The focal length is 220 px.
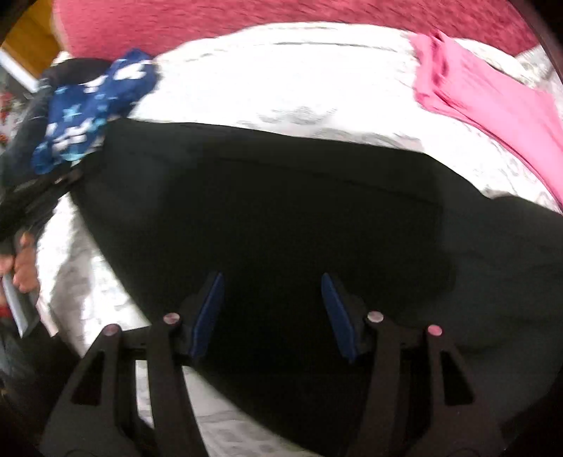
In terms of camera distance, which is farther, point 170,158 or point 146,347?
point 170,158

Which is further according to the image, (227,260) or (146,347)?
(227,260)

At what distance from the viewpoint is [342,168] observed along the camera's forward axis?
16.4 cm

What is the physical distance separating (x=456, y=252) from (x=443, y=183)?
0.06 meters

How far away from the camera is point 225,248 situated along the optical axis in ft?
0.54

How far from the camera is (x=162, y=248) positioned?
176 millimetres

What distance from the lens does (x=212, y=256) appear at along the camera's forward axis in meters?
0.16

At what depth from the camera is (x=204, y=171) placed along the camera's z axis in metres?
0.19

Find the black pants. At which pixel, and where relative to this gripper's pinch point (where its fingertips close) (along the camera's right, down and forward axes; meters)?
(267, 211), offset (-0.005, -0.047, 0.037)

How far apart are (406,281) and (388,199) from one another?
63mm

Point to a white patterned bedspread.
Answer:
(282,70)

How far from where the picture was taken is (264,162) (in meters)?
0.18

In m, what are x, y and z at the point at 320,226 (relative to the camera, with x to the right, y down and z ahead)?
(0.033, 0.001, 0.152)

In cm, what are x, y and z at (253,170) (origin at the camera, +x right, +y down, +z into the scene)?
(-1.7, -4.7, 18.1)

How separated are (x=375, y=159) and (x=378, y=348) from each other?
0.482ft

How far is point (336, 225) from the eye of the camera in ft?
0.49

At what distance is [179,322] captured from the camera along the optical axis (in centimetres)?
7.7

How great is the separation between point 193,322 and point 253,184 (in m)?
0.12

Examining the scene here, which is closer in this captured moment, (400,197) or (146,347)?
(146,347)

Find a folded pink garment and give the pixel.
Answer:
(493, 105)
